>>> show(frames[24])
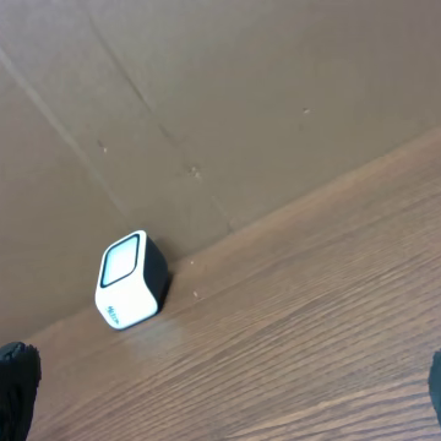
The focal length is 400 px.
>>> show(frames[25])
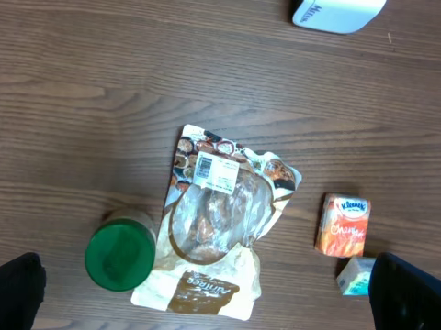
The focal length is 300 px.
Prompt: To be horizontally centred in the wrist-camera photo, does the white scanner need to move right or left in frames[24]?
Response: Right.

